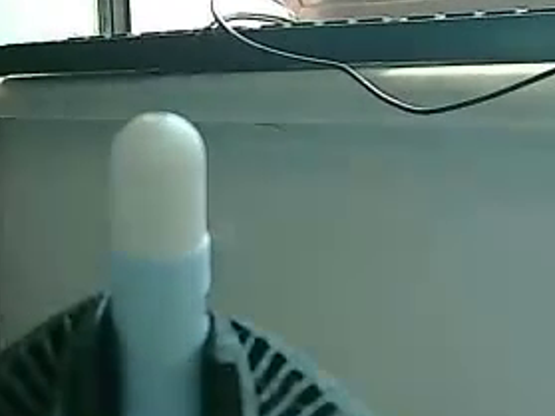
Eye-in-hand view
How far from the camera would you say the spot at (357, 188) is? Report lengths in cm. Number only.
51.9
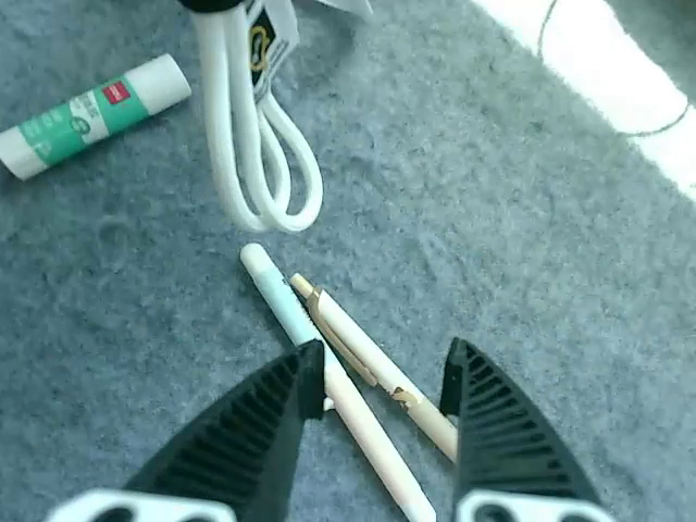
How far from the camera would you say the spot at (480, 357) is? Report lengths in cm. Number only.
12.1
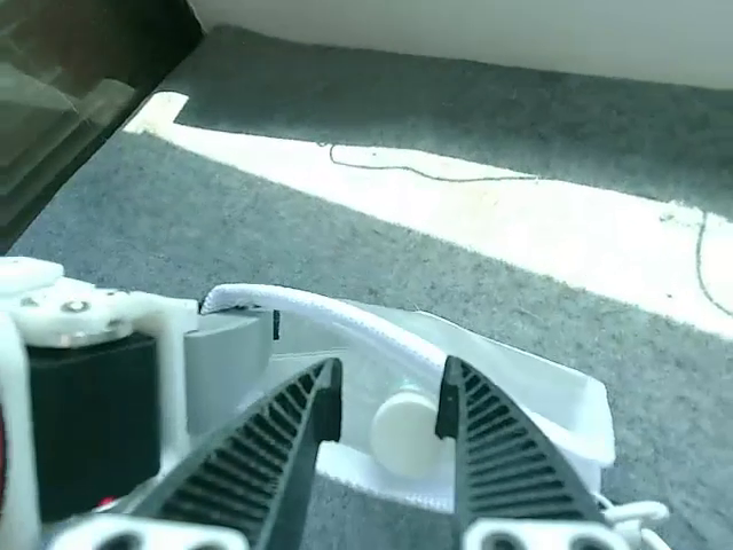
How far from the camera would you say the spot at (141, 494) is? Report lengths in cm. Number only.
11.2
